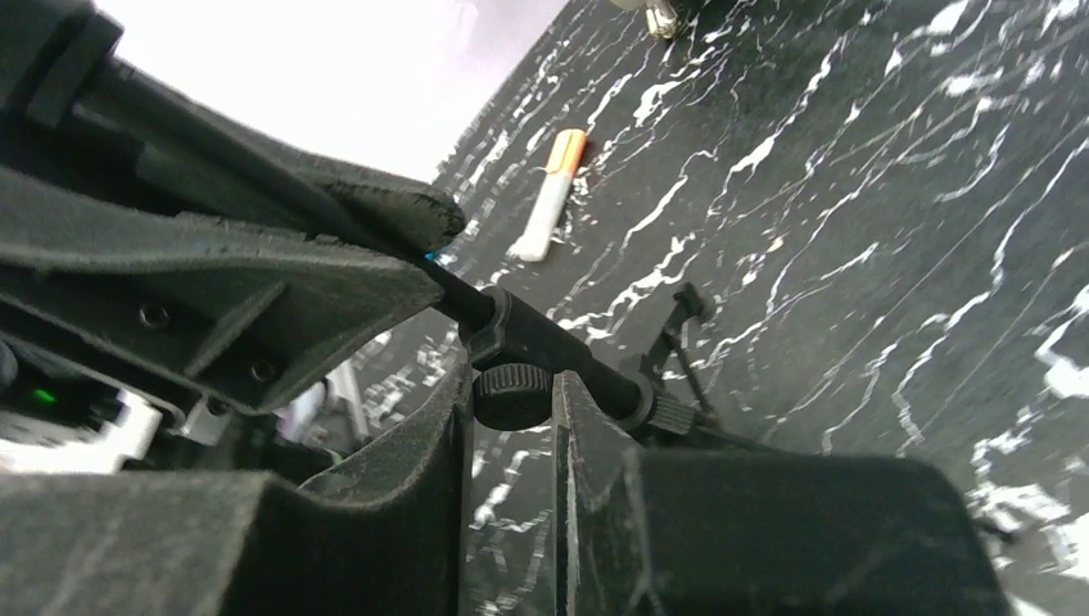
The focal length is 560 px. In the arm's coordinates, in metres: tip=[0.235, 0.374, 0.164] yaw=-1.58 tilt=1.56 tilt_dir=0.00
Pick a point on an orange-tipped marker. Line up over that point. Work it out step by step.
Orange-tipped marker: pixel (531, 247)
Going straight down, the gripper lands at: (516, 379)
Gap right in the image ≈ -0.109 m, ignoring height (the point only appears right of the landing spot because of the viewpoint)
Gap up in the image ≈ 0.229 m
Image right, in the arm's axes = (cos(yaw), sin(yaw)) = (cos(-1.58), sin(-1.58)) = (-0.009, -1.000)
Image up, in the arm's axes = (-sin(yaw), cos(yaw)) = (1.000, -0.009)
Move = gap right × image right + gap up × image up = -0.109 × (-0.009, -1.000) + 0.229 × (1.000, -0.009) = (0.230, 0.107) m
New position = tip + move = (0.235, 0.374) + (0.230, 0.107) = (0.465, 0.481) m
Distance to move = √(0.230² + 0.107²) = 0.254 m
Already lined up (within 0.02 m)? 0.254 ≥ 0.02, so no
